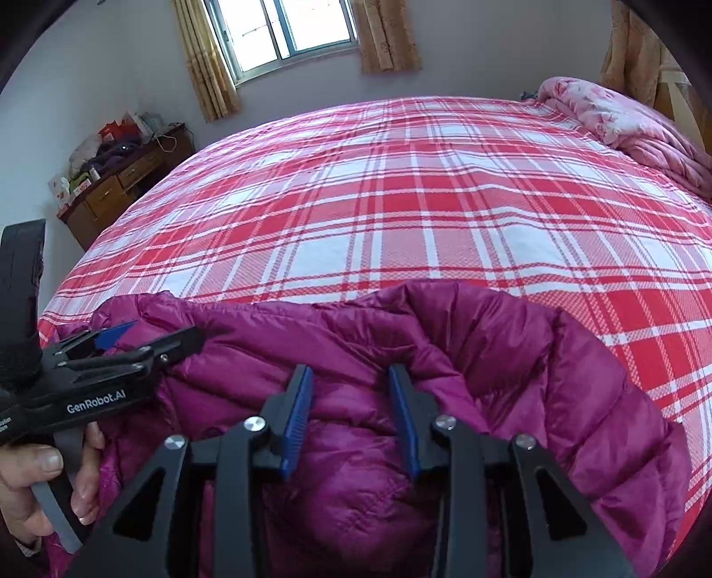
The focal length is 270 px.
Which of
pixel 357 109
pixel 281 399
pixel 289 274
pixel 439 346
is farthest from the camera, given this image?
pixel 357 109

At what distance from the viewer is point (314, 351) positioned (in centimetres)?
12.2

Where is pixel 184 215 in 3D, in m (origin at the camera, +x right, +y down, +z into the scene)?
(-0.256, -0.138, 0.357)

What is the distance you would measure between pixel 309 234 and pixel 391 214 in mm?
70

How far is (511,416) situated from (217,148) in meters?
1.073

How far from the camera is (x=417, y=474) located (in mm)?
64

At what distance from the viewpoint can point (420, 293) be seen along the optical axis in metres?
0.121

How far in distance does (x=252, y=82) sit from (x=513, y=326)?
216.8cm

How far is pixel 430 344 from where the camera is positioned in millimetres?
116

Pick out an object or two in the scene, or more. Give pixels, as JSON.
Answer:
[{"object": "curtained window", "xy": [285, 30]}, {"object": "wooden desk", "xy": [120, 186]}]

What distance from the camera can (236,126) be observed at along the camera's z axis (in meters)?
1.642

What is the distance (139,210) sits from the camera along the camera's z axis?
0.543 m

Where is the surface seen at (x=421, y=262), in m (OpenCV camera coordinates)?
(0.048, -0.026, 0.171)

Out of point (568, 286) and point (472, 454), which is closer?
point (472, 454)

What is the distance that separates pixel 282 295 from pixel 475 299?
0.121 meters

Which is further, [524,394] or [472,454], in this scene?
[524,394]

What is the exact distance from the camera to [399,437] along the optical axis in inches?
3.52

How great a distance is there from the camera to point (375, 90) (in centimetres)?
133.8
